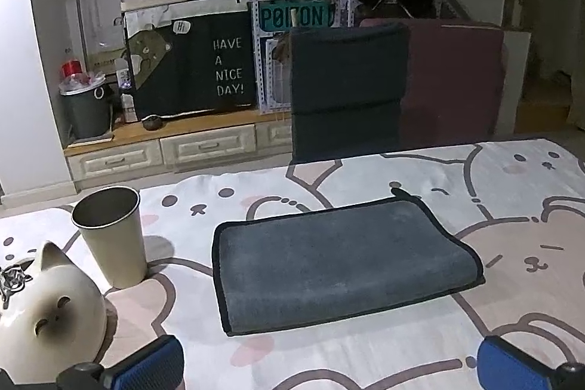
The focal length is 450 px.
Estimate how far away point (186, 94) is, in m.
2.09
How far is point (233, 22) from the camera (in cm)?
192.8
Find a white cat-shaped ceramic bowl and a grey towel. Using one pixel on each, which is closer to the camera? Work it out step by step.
White cat-shaped ceramic bowl: pixel (39, 320), depth ≈ 34.6 cm
Grey towel: pixel (341, 263), depth ≈ 53.3 cm
Comparison: 34.6 < 53.3
Answer: white cat-shaped ceramic bowl
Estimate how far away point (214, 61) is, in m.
2.03
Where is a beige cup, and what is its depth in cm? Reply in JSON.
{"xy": [114, 236], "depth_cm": 45.3}
